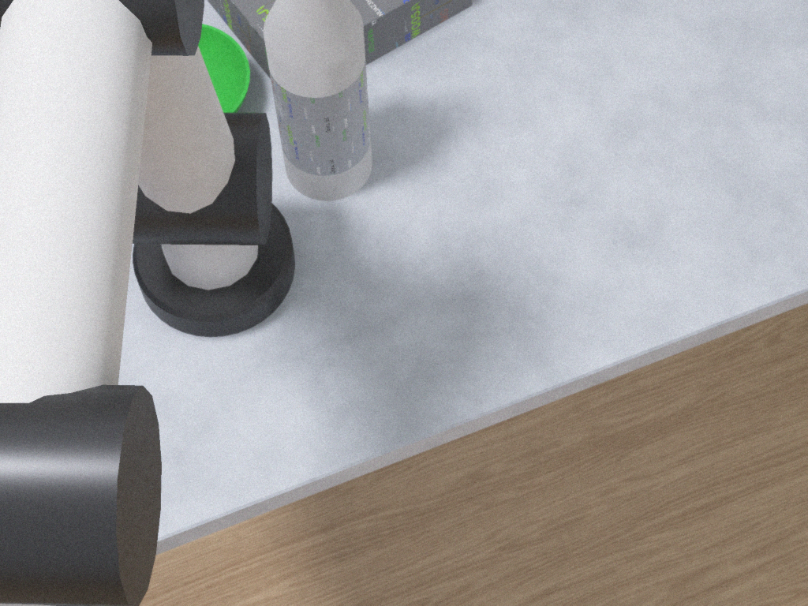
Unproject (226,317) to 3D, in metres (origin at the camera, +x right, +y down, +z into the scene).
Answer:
(-0.142, 0.012, 1.168)

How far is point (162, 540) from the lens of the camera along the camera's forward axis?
44.07 inches

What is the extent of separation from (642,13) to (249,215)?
0.482m

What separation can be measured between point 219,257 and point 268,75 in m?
0.247

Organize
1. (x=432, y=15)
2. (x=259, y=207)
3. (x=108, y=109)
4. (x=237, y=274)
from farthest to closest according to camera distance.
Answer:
(x=432, y=15) > (x=237, y=274) > (x=259, y=207) > (x=108, y=109)

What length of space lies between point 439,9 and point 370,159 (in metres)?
0.171

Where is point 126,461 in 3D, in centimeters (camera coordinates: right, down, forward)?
(-12.0, 6.9, 63.3)

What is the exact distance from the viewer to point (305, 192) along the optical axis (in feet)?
4.107

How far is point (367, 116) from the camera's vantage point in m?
1.195

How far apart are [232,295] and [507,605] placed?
89.5 cm

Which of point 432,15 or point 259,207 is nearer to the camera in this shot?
point 259,207

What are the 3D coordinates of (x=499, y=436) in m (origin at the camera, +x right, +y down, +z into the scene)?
(0.134, 0.187, 2.036)

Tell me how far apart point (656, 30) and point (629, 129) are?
0.114m

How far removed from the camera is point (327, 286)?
3.989 ft

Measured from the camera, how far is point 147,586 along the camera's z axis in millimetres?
681

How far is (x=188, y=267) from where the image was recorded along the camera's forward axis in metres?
1.150

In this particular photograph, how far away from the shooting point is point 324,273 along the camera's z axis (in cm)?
122.2

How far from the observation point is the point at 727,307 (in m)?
1.200

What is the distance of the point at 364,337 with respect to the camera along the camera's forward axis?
1.193 metres

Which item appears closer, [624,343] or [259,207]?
[259,207]

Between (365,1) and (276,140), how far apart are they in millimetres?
145

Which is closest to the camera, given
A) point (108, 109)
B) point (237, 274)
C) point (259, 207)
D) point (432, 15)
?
point (108, 109)

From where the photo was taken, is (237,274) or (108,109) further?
(237,274)
